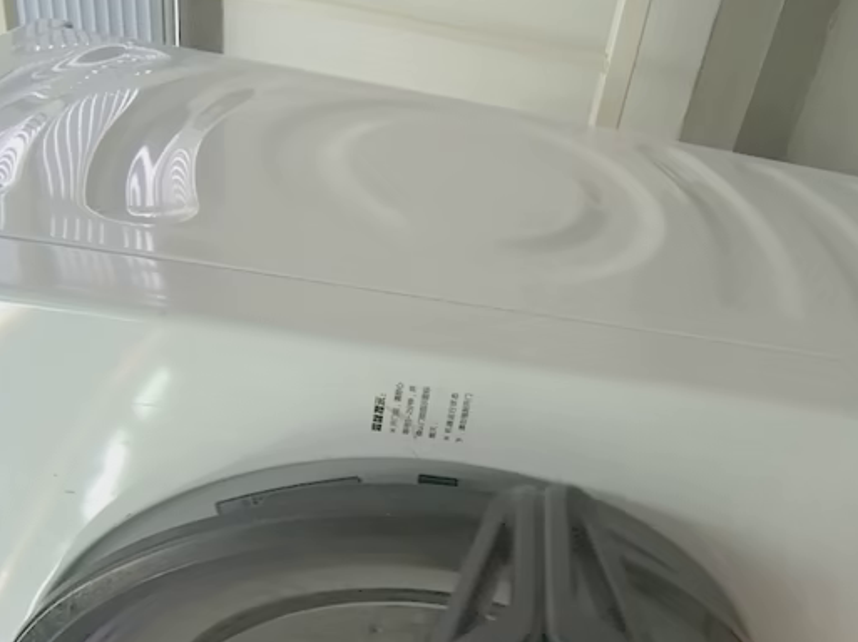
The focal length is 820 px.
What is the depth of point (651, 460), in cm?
42.0
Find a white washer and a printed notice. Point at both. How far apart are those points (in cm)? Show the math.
White washer: pixel (127, 285), depth ~ 37.6 cm
Printed notice: pixel (418, 410), depth ~ 39.9 cm
Gap across the image ~ 14.3 cm
Depth gap = 39.9 - 37.6 = 2.3 cm
Distance = sqrt(gap across the image**2 + depth gap**2) = sqrt(14.3**2 + 2.3**2) = 14.5 cm
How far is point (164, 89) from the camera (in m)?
0.601
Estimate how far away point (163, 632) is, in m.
0.451
